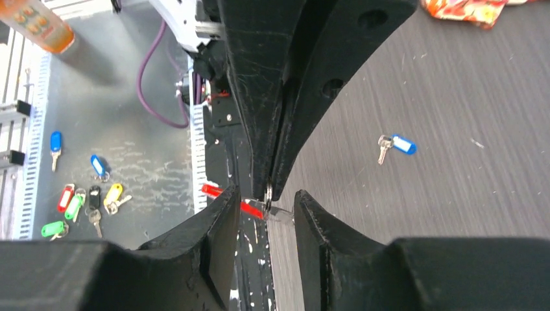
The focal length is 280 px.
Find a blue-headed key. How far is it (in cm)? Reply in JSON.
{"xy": [56, 139], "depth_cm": 58.2}
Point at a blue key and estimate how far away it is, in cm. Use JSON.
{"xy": [403, 144], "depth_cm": 48.1}
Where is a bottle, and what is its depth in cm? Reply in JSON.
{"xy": [25, 14], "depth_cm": 54.5}
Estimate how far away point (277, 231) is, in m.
0.48
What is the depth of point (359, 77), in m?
0.53
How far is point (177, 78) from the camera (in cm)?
58.7
